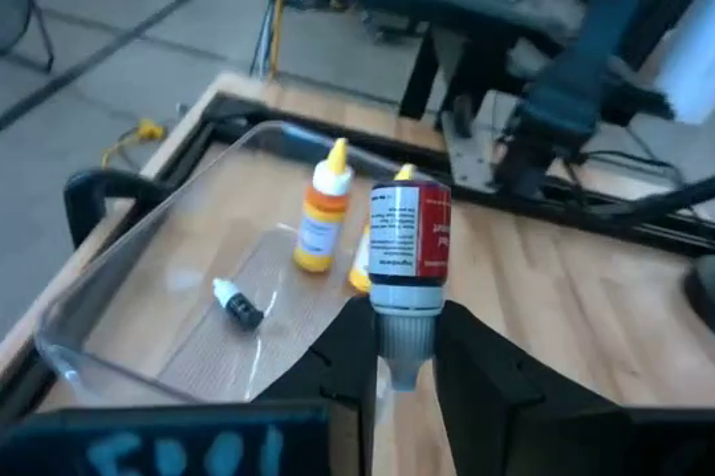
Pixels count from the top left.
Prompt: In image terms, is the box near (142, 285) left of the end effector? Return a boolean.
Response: True

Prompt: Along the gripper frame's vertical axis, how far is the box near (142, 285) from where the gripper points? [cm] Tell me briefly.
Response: It's 8.0 cm down in the gripper's frame.

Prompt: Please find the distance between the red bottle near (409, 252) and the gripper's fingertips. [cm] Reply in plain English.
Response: Straight-line range from the fingertips to the red bottle near (409, 252): 2.3 cm.

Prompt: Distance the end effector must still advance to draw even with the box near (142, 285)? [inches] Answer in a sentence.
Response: For the fingertips to be even with the box near (142, 285), the arm must advance 7.4 in.

